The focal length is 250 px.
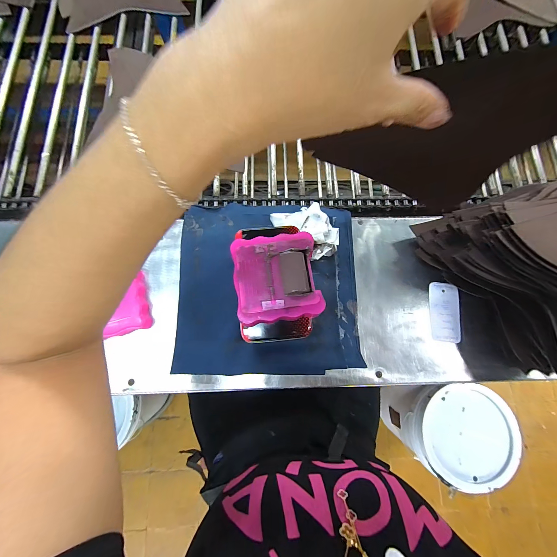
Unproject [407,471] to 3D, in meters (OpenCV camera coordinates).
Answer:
(0.531, 0.793, 1.027)

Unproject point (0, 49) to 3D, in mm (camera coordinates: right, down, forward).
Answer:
(-633, -522, 569)

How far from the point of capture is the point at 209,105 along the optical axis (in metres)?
0.091

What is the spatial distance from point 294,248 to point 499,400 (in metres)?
0.897

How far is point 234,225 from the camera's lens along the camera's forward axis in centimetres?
44.4

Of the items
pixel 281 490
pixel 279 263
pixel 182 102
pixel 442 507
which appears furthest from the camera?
pixel 442 507

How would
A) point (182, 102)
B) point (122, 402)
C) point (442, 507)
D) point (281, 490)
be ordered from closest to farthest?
point (182, 102) < point (281, 490) < point (122, 402) < point (442, 507)

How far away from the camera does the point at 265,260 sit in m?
0.313

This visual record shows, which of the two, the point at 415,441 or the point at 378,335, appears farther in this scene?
the point at 415,441

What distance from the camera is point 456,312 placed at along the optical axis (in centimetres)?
44.2

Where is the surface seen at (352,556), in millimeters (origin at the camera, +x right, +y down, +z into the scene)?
(56, 208, 187)

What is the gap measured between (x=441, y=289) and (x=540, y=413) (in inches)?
51.41

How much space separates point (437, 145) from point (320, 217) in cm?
18.4

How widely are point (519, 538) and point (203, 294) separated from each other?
159.8cm

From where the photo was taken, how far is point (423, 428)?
2.484ft

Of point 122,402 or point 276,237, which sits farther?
point 122,402

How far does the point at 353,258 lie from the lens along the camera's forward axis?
1.503 ft

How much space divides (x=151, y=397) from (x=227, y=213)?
749mm

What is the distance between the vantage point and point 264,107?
0.306 ft

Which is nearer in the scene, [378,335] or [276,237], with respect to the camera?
[276,237]

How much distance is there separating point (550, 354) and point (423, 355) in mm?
162

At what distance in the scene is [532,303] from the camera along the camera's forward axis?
0.366 metres

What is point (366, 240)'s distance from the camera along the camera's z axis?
468 millimetres
